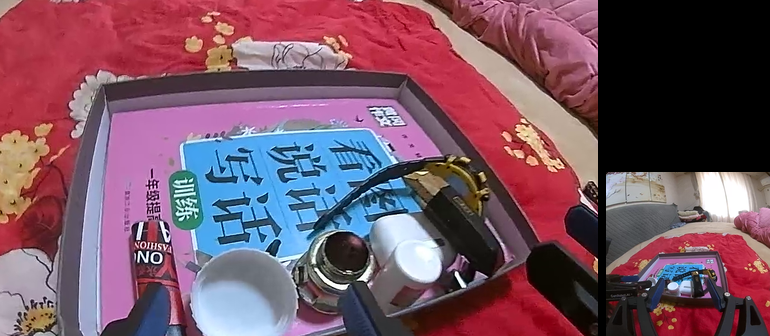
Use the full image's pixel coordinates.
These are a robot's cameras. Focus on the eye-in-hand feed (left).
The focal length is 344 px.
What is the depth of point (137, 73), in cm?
32.4
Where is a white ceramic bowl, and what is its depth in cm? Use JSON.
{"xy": [243, 300], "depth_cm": 16.4}
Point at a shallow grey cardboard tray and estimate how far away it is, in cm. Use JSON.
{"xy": [89, 166], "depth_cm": 21.6}
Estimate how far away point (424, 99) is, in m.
0.305
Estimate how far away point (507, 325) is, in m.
0.185
